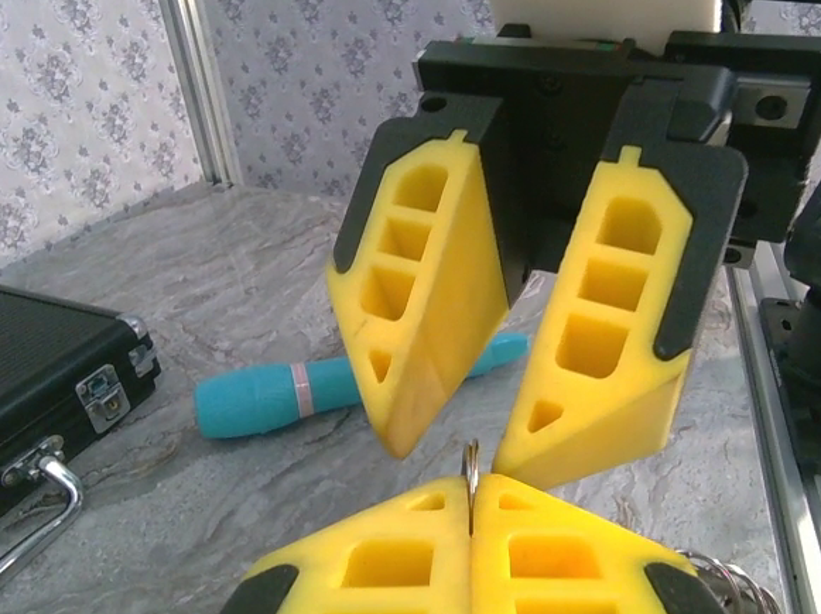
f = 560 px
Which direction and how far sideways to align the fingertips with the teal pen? 13.6 cm left
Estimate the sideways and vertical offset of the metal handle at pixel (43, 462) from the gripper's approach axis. 24.2 cm left and 14.8 cm down
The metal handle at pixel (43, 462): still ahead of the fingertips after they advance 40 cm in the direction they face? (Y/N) N
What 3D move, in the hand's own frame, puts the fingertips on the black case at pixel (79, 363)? 24.0 cm left, 11.1 cm down and 22.0 cm forward
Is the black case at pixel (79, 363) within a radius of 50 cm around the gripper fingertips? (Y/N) Y
